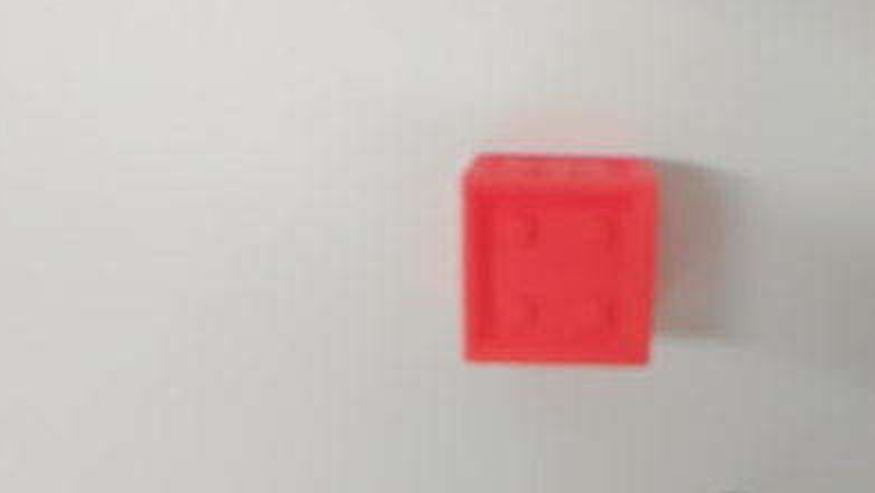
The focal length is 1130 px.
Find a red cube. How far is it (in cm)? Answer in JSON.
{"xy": [558, 225], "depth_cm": 31.6}
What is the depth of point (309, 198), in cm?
36.5
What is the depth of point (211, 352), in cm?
38.0
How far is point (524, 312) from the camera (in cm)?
32.1
